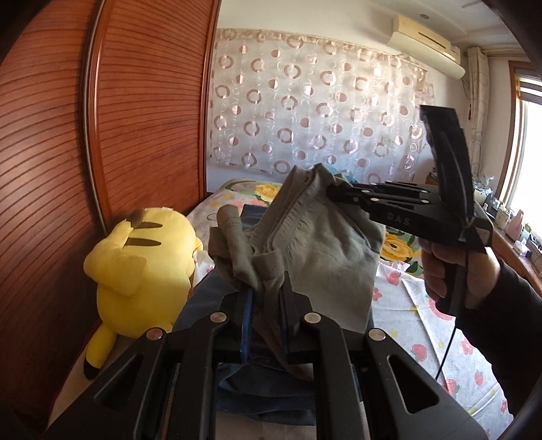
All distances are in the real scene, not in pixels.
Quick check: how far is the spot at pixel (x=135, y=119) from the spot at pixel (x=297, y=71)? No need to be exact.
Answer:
Around 163 cm.
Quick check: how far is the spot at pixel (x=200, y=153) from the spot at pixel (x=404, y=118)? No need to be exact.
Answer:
Around 189 cm.
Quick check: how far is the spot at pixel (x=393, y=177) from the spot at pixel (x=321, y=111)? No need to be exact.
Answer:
Around 99 cm.
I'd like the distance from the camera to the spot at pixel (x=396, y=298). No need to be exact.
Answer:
Around 31 cm.
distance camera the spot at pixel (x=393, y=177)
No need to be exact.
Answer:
Around 183 cm.
